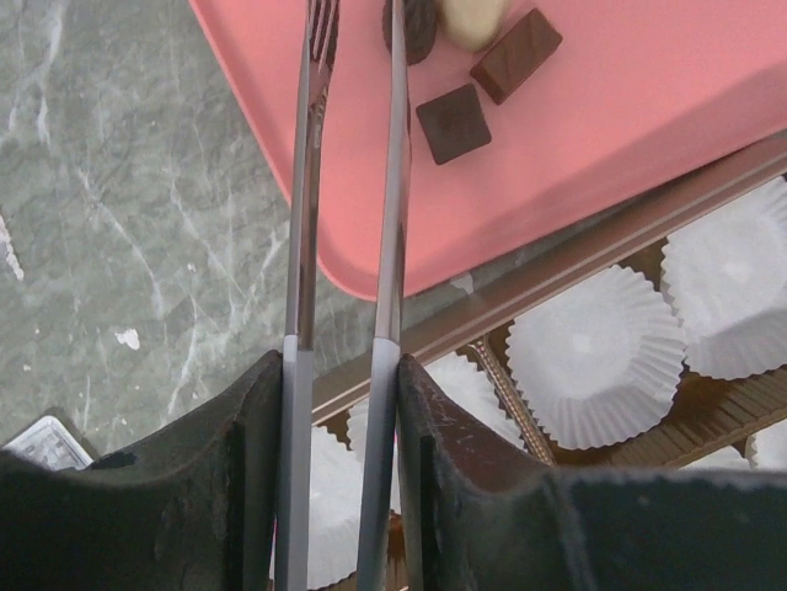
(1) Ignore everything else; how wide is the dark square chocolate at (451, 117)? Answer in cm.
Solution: I'd put it at 2.6 centimetres.
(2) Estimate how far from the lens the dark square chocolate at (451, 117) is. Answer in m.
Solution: Roughly 0.229 metres.
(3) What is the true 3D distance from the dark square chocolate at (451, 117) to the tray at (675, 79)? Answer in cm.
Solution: 10.4 centimetres
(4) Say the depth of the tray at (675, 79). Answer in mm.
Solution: Maybe 236 millimetres.
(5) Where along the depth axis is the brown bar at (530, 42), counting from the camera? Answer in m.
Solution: Approximately 0.226 metres.
